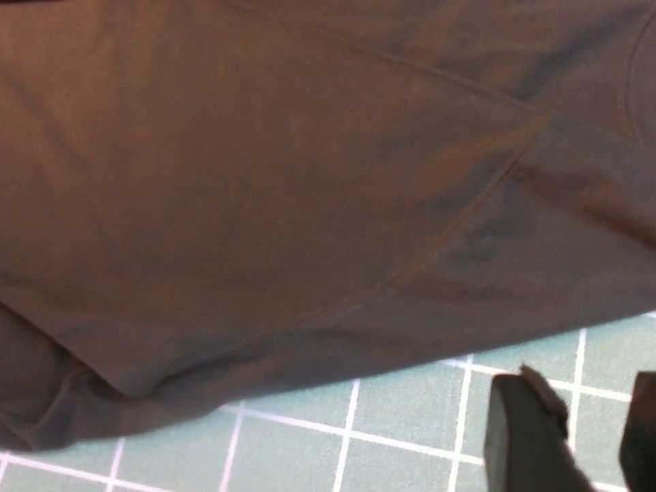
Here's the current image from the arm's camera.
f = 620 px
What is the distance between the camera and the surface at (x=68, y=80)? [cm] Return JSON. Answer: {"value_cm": 31.9}
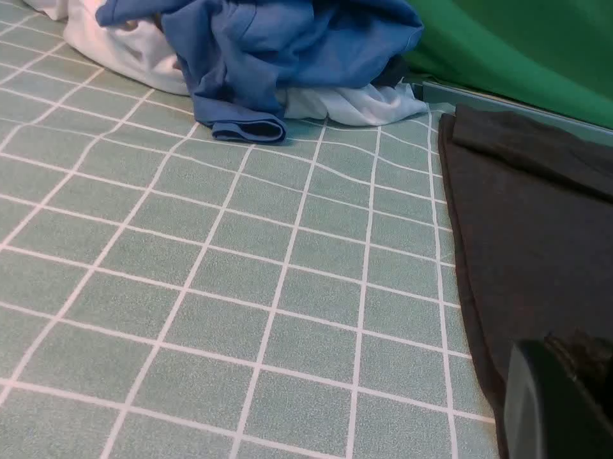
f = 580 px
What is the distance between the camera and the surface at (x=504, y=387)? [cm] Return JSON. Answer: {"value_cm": 29.3}
